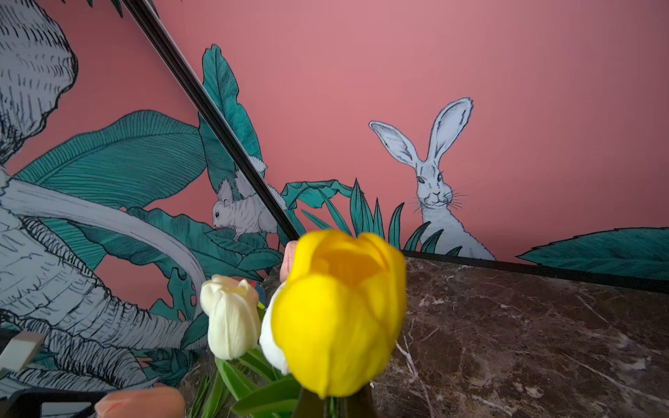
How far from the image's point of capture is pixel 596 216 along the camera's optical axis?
0.324 m

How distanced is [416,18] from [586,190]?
1.023ft

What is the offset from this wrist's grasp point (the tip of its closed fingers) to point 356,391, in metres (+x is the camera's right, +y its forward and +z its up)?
(0.006, -0.030, 0.005)

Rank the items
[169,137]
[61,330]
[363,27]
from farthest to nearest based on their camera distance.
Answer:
[169,137]
[61,330]
[363,27]

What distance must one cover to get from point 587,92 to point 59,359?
0.956 metres

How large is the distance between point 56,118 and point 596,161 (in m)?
0.907

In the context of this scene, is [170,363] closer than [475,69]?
No

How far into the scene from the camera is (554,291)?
1.152ft

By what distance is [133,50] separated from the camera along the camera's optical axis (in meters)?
0.556

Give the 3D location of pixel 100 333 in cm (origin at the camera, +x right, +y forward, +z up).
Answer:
(-51.2, 51.7, -24.4)

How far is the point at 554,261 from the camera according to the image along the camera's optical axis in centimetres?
39.3

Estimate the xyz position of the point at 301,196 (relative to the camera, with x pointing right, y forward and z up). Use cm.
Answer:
(-8.8, 70.2, 4.9)

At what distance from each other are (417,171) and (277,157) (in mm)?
386

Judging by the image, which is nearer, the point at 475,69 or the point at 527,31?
the point at 527,31

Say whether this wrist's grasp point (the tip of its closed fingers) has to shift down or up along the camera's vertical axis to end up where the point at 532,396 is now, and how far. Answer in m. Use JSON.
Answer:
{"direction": "down", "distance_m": 0.155}

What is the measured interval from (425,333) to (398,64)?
402 mm

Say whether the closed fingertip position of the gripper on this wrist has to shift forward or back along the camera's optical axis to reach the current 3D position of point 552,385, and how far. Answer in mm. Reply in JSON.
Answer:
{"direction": "forward", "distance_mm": 186}

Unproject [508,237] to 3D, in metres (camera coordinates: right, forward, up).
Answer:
(0.315, 0.415, -0.037)

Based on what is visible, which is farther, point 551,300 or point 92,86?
point 92,86

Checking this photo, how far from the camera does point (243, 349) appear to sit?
0.499 feet

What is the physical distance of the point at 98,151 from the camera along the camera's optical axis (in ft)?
1.679

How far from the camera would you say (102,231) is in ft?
1.696

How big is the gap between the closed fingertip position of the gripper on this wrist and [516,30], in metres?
0.361

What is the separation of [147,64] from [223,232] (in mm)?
435

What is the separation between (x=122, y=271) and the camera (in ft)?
1.775

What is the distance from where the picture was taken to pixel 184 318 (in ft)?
2.076

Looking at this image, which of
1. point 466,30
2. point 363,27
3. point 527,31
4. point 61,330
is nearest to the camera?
point 527,31
